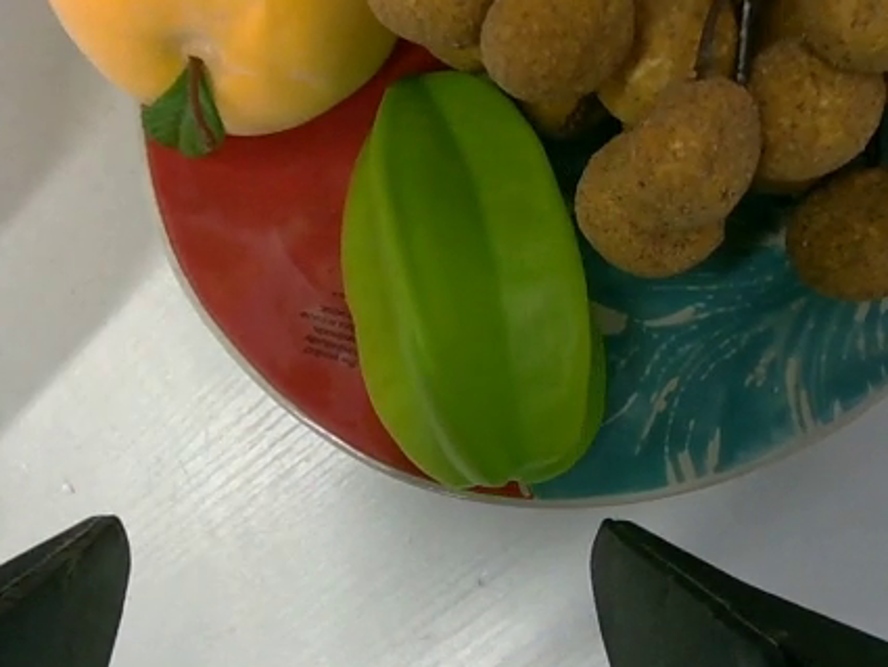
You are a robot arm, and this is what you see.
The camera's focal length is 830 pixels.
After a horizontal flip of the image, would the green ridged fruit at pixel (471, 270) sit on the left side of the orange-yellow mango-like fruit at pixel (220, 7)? yes
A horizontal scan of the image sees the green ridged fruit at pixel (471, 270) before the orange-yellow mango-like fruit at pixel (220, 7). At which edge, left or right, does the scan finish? left
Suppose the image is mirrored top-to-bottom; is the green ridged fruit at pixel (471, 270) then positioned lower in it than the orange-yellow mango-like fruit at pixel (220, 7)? no
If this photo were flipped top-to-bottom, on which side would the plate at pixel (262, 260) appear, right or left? left
